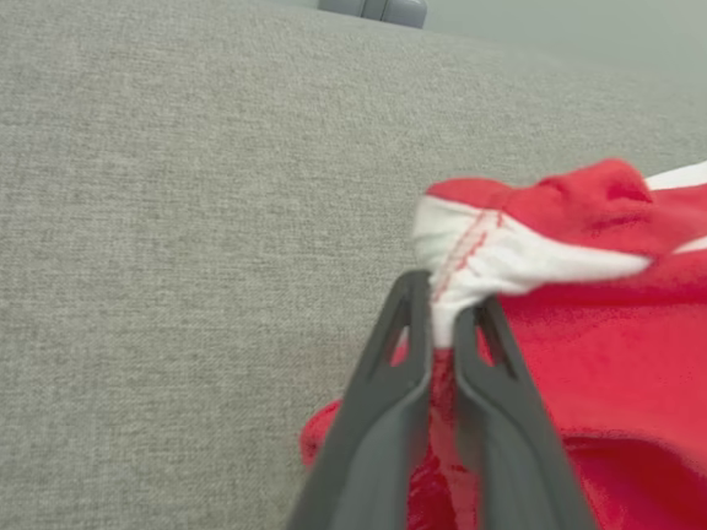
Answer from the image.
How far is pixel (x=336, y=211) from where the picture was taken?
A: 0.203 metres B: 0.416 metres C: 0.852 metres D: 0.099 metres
A
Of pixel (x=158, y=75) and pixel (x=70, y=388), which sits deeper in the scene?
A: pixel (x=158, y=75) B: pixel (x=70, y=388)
A
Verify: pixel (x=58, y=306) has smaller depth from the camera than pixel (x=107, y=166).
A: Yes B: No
A
